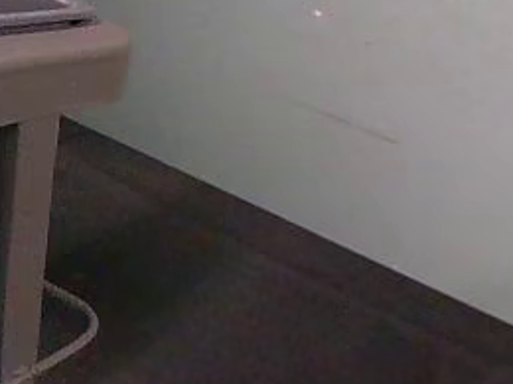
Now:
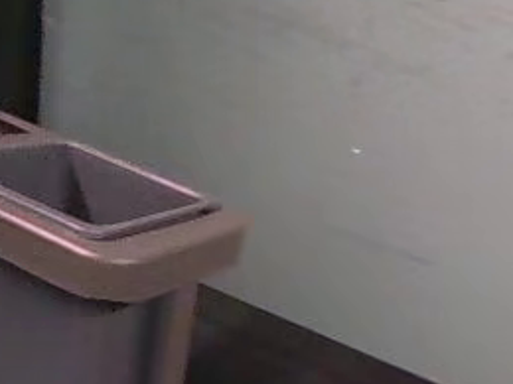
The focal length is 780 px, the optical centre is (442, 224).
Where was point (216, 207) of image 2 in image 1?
[91, 18]
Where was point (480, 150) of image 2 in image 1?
[455, 18]
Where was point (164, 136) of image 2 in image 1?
out of view
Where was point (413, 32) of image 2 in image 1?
out of view
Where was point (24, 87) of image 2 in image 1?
out of view
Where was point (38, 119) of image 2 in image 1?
out of view
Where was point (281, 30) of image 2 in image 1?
out of view
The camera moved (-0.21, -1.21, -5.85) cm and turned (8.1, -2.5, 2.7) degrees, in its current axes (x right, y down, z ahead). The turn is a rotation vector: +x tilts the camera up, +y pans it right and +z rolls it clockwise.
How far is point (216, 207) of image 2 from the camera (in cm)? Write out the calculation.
Same point in image 1: (91, 18)
Lens distortion: small
With the camera's turn undone = (91, 18) rotated by (-8.1, 2.5, -2.7) degrees = (133, 150)
Shift in x = 133 - 216 = -83 px
Pixels from centre = 133 - 442 = -309 px
Depth = (focal length * move right - pixels from centre * move ahead) / shift = (780 * (-0.21) - (-309) * (-5.85)) / (-83) = (-163.8 - 1807.65) / (-83) = -1971.45 / (-83) = 23.8 cm
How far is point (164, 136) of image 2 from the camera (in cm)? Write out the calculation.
Same point in image 1: out of view, so can't triangulate
Depth: about 88.2 cm
